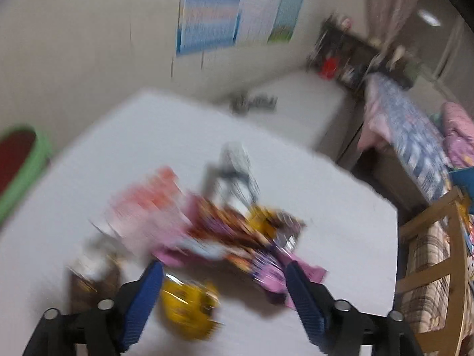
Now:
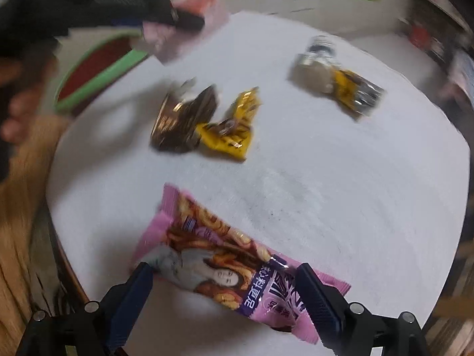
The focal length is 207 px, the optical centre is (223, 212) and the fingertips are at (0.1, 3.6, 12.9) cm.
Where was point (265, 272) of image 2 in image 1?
out of view
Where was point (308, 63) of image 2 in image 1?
[220, 206]
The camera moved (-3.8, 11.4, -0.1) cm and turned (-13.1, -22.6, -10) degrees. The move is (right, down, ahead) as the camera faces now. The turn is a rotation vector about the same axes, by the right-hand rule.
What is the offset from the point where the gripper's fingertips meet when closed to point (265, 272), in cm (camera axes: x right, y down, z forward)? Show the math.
Match in image 1: out of view, so can't triangulate
Depth by eye ≈ 14.2 cm
Right of the camera ≈ 3.0 cm
Down from the camera ≈ 4.3 cm
Offset = (right, down, depth) − fingertips = (3.0, 4.3, 14.2) − (0.1, 3.6, 12.9) = (2.9, 0.7, 1.3) cm
Is that point where the fingertips would close? maybe
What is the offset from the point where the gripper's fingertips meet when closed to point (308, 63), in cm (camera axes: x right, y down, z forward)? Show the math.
Match in image 1: (220, 206)
Lens distortion: too large to triangulate
Depth by eye ≈ 18.3 cm
Right of the camera ≈ 10.1 cm
Down from the camera ≈ -17.6 cm
Offset = (right, down, depth) − fingertips = (10.1, -17.6, 18.3) − (0.1, 3.6, 12.9) = (10.0, -21.2, 5.4) cm
Is that point where the fingertips would close? no
